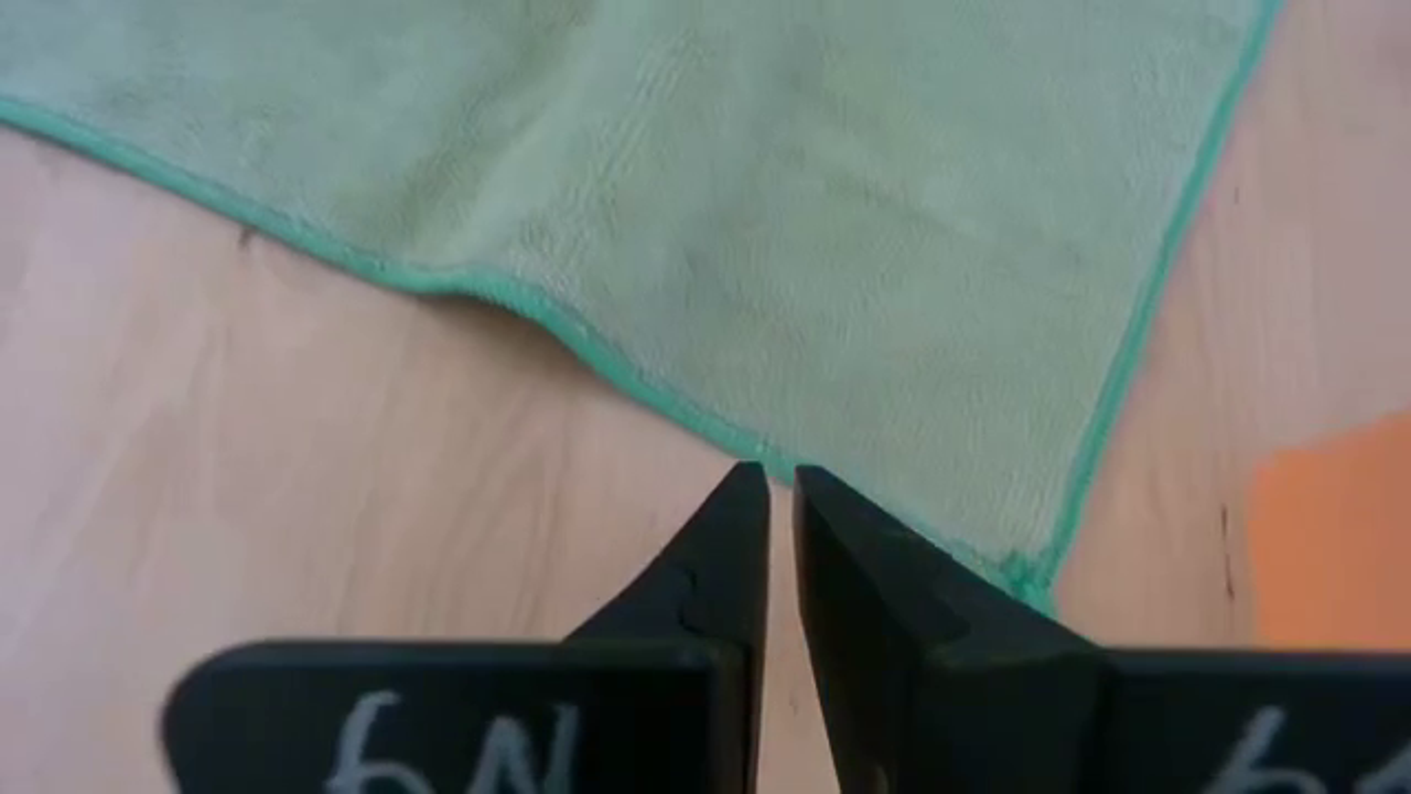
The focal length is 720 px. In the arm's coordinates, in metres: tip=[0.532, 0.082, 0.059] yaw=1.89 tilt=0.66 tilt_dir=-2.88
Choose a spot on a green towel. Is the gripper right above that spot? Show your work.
Green towel: at (825, 206)
Where the gripper would land: (728, 555)
Offset right in the image ≈ 0.029 m
Offset up in the image ≈ 0.099 m
Image right, in the arm's axes = (cos(yaw), sin(yaw)) = (cos(1.89), sin(1.89)) = (-0.314, 0.949)
Image up, in the arm's axes = (-sin(yaw), cos(yaw)) = (-0.949, -0.314)
Move = offset right × image right + offset up × image up = 0.029 × (-0.314, 0.949) + 0.099 × (-0.949, -0.314) = (-0.103, -0.004) m
Goal = tip + move = (0.532, 0.082) + (-0.103, -0.004) = (0.429, 0.078) m
Length of the move = √((-0.103)² + (-0.004)²) = 0.103 m
Lined up (within 0.02 m)? 0.103 ≥ 0.02, so no
